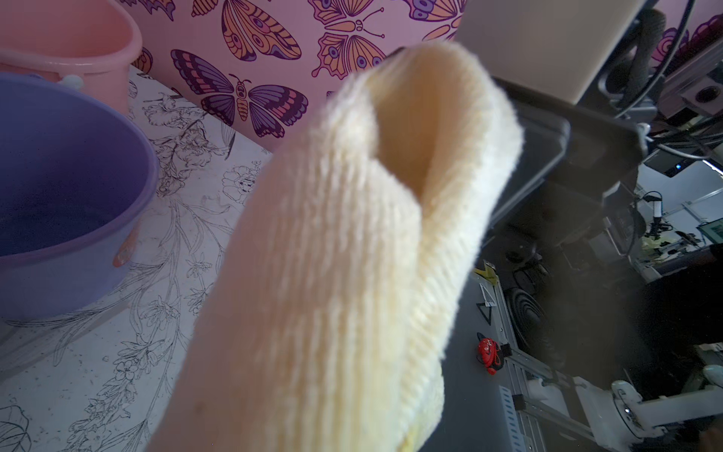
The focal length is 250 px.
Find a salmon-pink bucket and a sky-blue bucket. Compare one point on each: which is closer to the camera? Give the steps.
Salmon-pink bucket: pixel (66, 24), depth ≈ 38.2 cm
Sky-blue bucket: pixel (79, 167), depth ≈ 32.6 cm
Depths: 32.6 < 38.2
Closer: sky-blue bucket
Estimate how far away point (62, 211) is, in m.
0.346
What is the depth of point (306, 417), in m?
0.044
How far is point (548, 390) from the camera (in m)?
0.692
